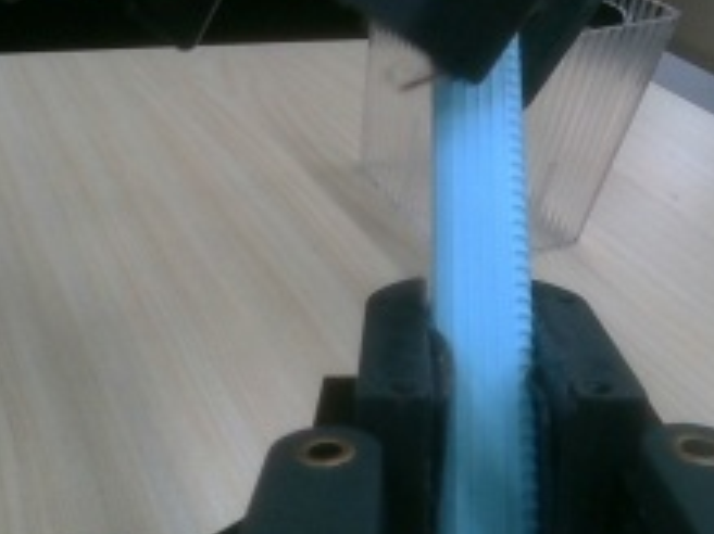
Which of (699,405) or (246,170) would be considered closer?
(699,405)

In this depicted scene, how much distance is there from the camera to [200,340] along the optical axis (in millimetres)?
261

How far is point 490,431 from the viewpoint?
75mm

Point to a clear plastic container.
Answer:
(601, 109)

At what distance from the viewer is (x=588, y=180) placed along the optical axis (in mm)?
322

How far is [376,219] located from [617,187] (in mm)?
161

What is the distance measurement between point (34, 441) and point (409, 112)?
203 millimetres

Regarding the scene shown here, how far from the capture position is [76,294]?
0.892 ft

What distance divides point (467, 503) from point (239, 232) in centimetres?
25.6

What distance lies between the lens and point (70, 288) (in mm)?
275

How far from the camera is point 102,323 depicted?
0.858 ft

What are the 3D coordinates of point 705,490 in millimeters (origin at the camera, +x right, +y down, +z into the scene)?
(30, 19, 58)

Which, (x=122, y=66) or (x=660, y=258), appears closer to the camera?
(x=660, y=258)

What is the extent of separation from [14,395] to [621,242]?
28.1 centimetres

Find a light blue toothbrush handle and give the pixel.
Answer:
[480, 226]

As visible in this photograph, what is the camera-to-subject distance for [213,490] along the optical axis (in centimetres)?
21.0

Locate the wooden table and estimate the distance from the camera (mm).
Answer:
(40,304), 265 mm

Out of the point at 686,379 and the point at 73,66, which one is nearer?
the point at 686,379

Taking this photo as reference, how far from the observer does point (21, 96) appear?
397mm

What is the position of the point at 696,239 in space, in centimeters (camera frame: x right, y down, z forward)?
(18.4, -1.5, 37.3)
